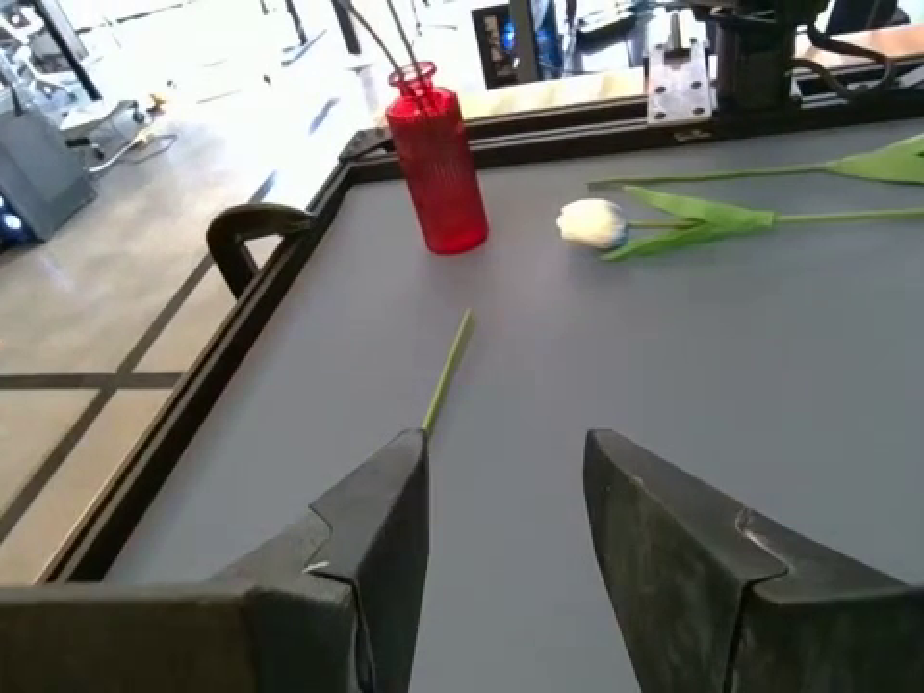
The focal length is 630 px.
Slicing the image top to bottom at a point between the white tulip located at column 590, row 220 and the leaf located at column 894, row 166, would the leaf located at column 894, row 166 be in the right or left half? -> right
A cursor meant for the white tulip located at column 590, row 220 was placed on the leaf located at column 894, row 166 by mistake. Which direction, as seen in this photo, corrects it: left or right? -> left
